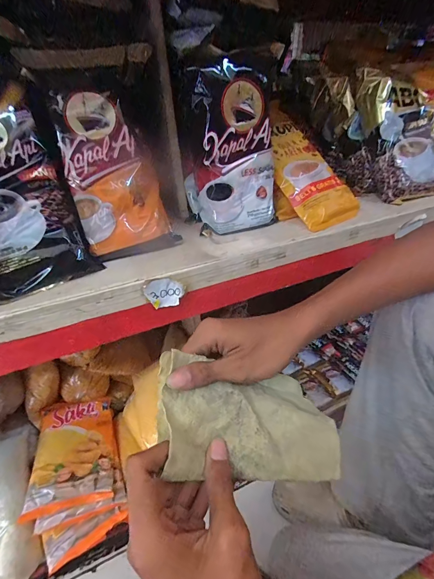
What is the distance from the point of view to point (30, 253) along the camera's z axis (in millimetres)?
315

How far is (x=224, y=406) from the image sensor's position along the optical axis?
247mm

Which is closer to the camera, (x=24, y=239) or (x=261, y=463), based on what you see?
(x=261, y=463)

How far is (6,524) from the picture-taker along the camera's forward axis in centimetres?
45.3

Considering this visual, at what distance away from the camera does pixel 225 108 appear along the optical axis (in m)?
0.353

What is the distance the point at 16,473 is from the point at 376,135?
81.5cm

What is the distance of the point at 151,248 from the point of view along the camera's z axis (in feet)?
1.267

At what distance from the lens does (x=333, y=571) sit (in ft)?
1.033

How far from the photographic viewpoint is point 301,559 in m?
0.330

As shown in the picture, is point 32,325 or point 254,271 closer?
point 32,325

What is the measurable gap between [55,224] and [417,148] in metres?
0.561

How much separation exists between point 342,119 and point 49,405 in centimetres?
77.2

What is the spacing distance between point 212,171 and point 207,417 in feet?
0.960

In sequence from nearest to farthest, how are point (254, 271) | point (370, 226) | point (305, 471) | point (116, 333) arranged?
point (305, 471), point (116, 333), point (254, 271), point (370, 226)

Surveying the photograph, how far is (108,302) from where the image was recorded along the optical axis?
12.32 inches

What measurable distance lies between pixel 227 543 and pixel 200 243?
0.312 metres

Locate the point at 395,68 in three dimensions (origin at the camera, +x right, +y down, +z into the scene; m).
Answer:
(0.297, -0.368, 0.504)

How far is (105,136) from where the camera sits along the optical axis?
342mm

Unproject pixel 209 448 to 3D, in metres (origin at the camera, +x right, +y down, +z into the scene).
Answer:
(-0.006, 0.123, 0.233)

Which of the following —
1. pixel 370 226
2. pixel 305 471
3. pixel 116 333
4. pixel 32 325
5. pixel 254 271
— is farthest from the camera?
pixel 370 226

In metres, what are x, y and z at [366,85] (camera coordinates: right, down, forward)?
(0.243, -0.332, 0.493)

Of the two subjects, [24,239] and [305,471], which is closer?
[305,471]

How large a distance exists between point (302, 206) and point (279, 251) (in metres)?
0.103
